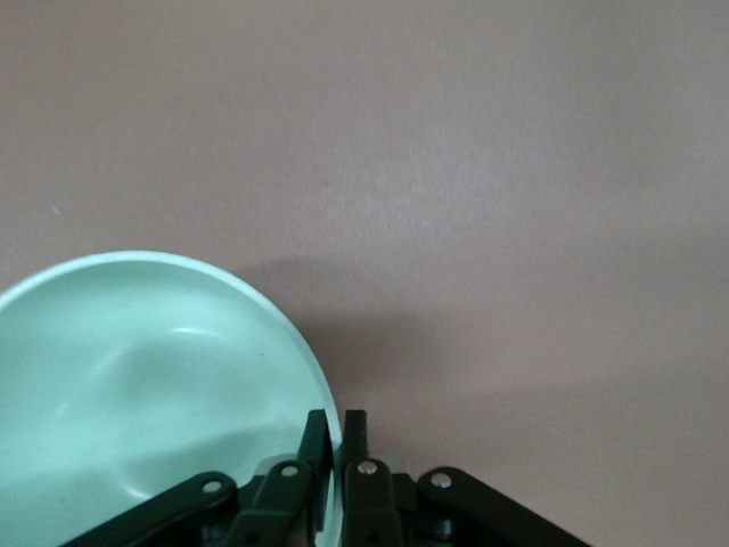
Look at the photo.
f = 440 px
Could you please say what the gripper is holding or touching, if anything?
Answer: It appears to be gripping the rim of a pale green bowl.
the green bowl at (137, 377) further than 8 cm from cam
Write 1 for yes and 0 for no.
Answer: 1
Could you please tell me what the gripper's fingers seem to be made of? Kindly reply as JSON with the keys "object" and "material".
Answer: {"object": "gripper fingers", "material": "black metal or hard plastic"}
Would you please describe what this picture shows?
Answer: A black gripper is at the rim of a pale mint-green bowl on a plain, greyish-beige surface.
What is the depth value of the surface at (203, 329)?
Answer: Its depth is about 17.0 cm.
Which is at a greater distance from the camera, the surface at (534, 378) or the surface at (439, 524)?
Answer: It would be the surface at (534, 378).
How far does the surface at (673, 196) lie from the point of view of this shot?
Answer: Close to 18.4 cm.
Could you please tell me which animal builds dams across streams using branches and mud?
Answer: The beaver.
